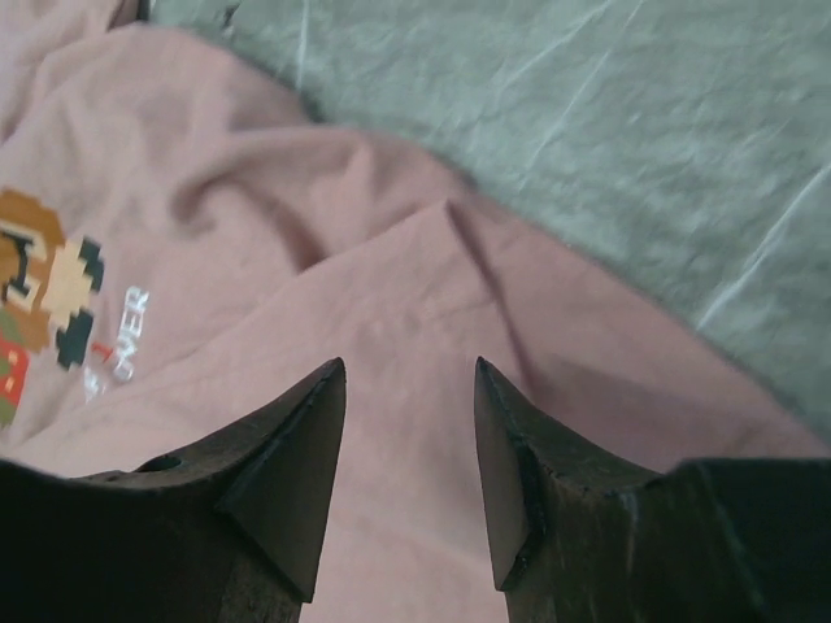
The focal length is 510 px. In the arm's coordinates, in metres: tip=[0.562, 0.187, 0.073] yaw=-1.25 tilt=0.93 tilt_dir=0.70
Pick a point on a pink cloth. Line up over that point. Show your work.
Pink cloth: at (269, 243)
Where the gripper would land: (472, 353)
Offset right in the picture ≈ -0.087 m
Offset up in the picture ≈ 0.044 m
Picture right, in the arm's axes = (cos(yaw), sin(yaw)) = (cos(-1.25), sin(-1.25)) = (0.315, -0.949)
Picture up, in the arm's axes = (-sin(yaw), cos(yaw)) = (0.949, 0.315)
Move = offset right × picture right + offset up × picture up = -0.087 × (0.315, -0.949) + 0.044 × (0.949, 0.315) = (0.014, 0.096) m
New position = tip + move = (0.562, 0.187) + (0.014, 0.096) = (0.576, 0.283) m
Length of the move = √(0.014² + 0.096²) = 0.097 m
Lined up to begin with (within 0.02 m)? 0.097 ≥ 0.02, so no
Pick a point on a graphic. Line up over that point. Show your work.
Graphic: at (49, 273)
Where the gripper would land: (472, 353)
Offset right in the picture ≈ -0.270 m
Offset up in the picture ≈ 0.034 m
Picture right, in the arm's axes = (cos(yaw), sin(yaw)) = (cos(-1.25), sin(-1.25)) = (0.315, -0.949)
Picture up, in the arm's axes = (-sin(yaw), cos(yaw)) = (0.949, 0.315)
Move = offset right × picture right + offset up × picture up = -0.270 × (0.315, -0.949) + 0.034 × (0.949, 0.315) = (-0.053, 0.267) m
New position = tip + move = (0.562, 0.187) + (-0.053, 0.267) = (0.509, 0.454) m
Length of the move = √((-0.053)² + 0.267²) = 0.272 m
Lined up to begin with (within 0.02 m)? 0.272 ≥ 0.02, so no
